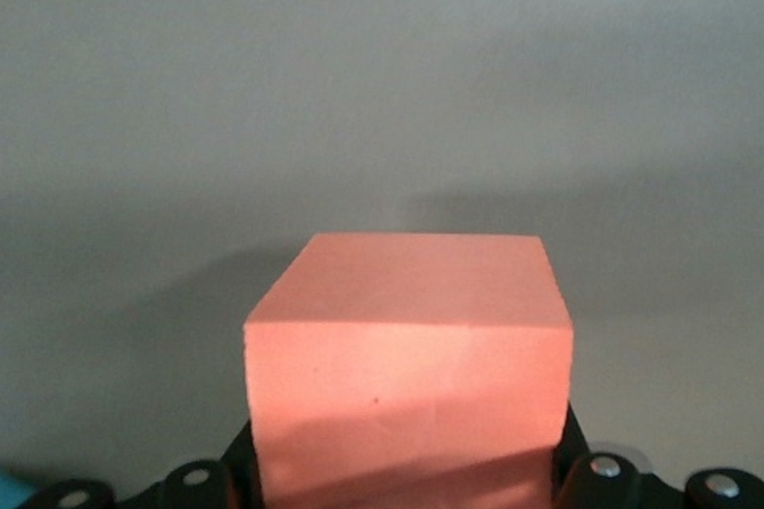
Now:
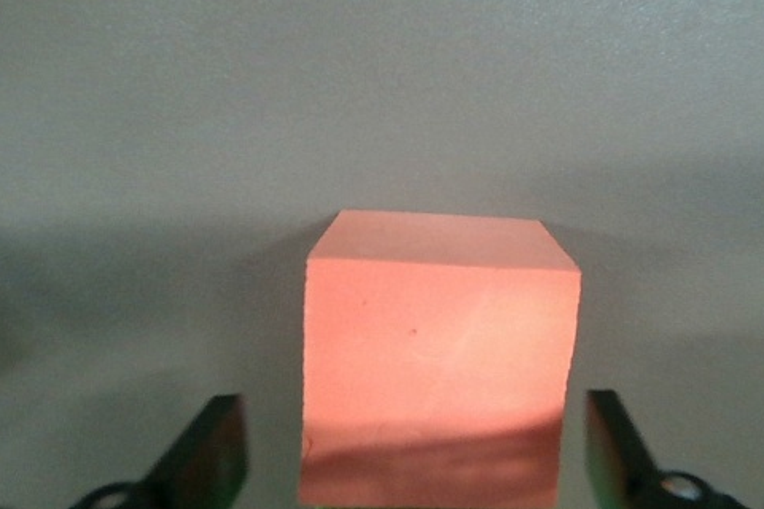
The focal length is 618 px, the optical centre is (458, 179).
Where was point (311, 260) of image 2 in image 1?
moved
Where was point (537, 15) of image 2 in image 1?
[531, 208]
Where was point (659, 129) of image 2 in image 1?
[638, 269]
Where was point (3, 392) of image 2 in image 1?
out of view
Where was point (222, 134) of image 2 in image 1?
hidden
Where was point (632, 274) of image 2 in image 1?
[635, 375]
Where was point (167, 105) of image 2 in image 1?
hidden
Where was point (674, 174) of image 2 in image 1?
[654, 298]
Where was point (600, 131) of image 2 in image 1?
[594, 280]
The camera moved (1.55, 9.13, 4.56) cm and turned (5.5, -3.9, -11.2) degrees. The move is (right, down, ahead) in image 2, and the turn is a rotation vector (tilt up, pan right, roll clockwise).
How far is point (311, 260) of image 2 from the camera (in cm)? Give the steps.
In image 1: it moved, so can't triangulate
Depth ~ 13.5 cm
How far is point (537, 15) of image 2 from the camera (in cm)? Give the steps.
In image 1: (531, 208)
Lens distortion: small
With the camera's turn undone = (531, 208) rotated by (-5.5, 3.9, 11.2) degrees = (562, 286)
Shift in y = 286 - 15 = 271 px
Pixels from centre = 286 - 179 = 107 px
Depth = (focal length * move down - pixels from centre * move ahead) / shift = (618 * 9.13 - 107 * 4.56) / 271 = (5642.34 - 487.92) / 271 = 5154.42 / 271 = 19.0 cm
